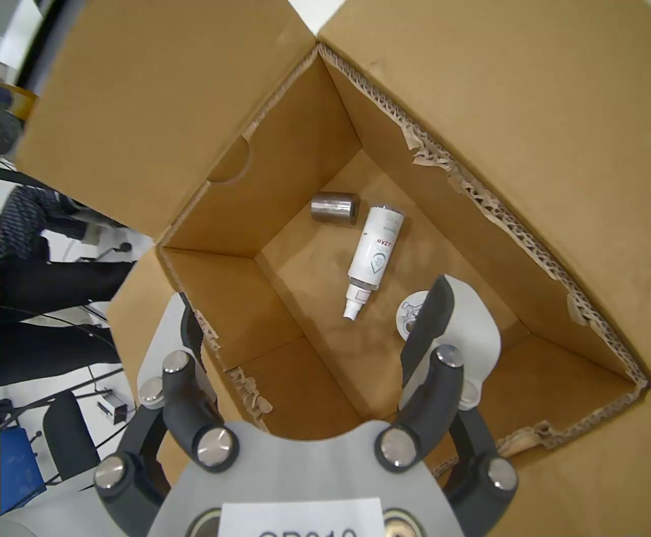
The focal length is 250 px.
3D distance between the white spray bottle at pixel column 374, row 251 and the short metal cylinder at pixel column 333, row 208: 3.0 inches
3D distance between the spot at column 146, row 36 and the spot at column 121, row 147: 3.0 inches
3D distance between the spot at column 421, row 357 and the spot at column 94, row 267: 41.8 inches
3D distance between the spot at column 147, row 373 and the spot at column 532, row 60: 9.1 inches
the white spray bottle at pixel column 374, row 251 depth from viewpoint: 10.6 inches
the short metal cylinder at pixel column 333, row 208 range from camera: 11.8 inches
